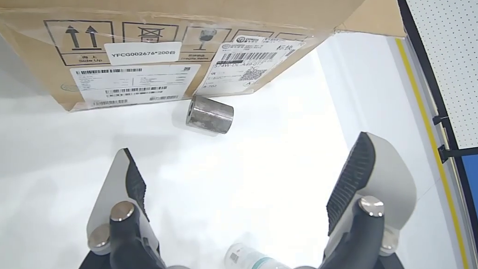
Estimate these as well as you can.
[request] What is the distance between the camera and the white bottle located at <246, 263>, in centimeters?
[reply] About 24.1 cm
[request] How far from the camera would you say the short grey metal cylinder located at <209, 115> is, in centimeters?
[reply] About 26.6 cm
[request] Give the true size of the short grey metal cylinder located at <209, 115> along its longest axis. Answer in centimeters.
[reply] About 5.4 cm
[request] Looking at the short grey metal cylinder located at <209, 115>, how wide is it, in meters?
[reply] About 0.037 m
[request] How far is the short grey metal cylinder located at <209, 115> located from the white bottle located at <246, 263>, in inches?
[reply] About 6.6 in
